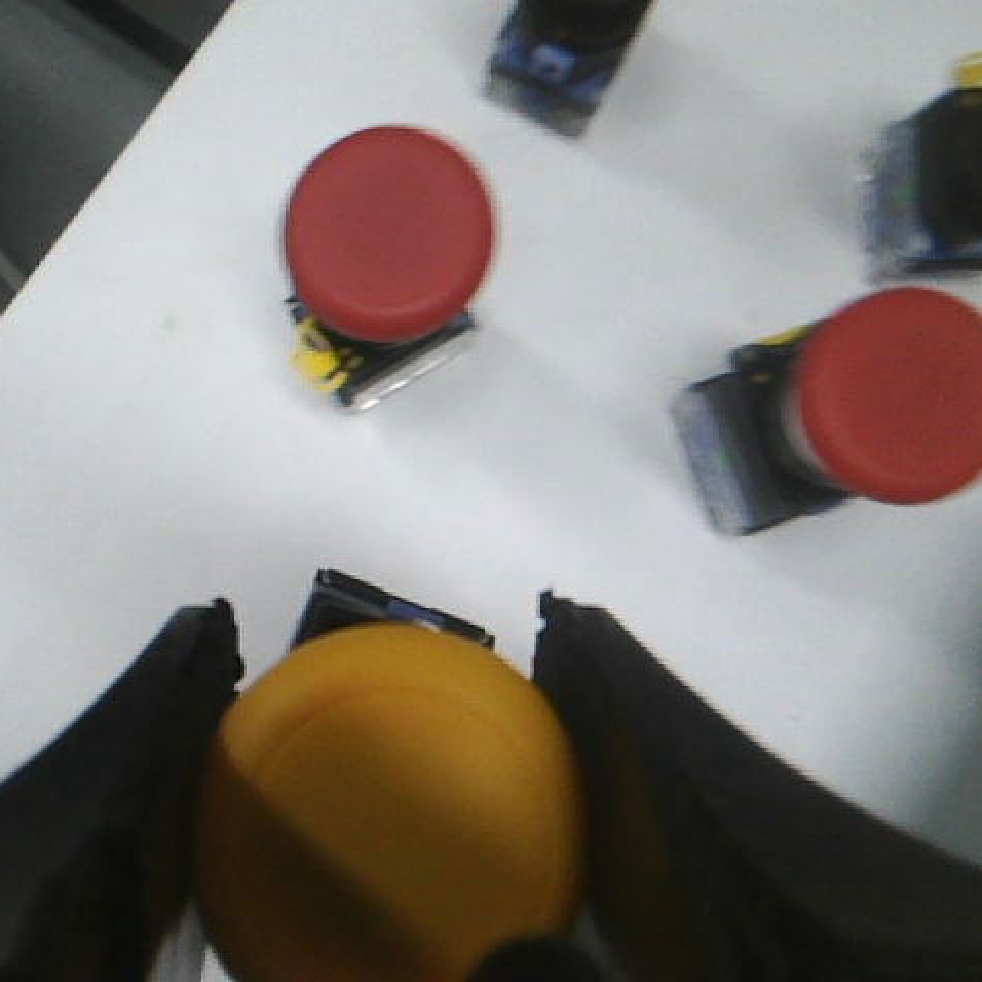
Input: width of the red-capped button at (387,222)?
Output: 3.5 centimeters
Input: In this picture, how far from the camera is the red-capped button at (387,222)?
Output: 17.4 centimeters
